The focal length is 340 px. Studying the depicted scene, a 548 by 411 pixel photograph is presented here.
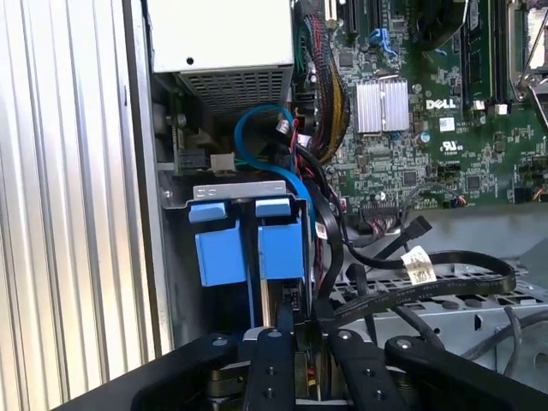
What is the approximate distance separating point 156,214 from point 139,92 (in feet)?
0.17

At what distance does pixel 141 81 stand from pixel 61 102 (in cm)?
22.0

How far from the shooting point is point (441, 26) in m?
0.23

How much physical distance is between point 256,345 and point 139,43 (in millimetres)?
129

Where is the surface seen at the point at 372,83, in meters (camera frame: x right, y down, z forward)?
(0.084, -0.107, 0.287)

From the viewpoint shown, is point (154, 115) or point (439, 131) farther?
point (439, 131)

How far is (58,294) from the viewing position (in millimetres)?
316

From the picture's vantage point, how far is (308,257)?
0.559 ft

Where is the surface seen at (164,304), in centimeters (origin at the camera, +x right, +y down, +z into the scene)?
(-5.0, 4.3, 15.2)

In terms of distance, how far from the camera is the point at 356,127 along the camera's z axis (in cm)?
29.0

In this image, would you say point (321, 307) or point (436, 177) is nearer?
point (321, 307)

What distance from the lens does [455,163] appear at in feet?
0.97

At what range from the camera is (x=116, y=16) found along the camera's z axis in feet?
1.00

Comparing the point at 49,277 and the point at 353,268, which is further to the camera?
the point at 49,277

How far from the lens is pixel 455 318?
0.23 meters

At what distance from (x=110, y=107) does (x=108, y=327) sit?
207 mm

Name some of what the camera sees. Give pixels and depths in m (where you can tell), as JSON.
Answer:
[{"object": "flat black cable", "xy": [428, 287]}, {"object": "blue cable", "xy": [239, 138]}, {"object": "disk", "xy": [281, 248], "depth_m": 0.162}]

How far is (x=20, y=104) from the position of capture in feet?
1.00
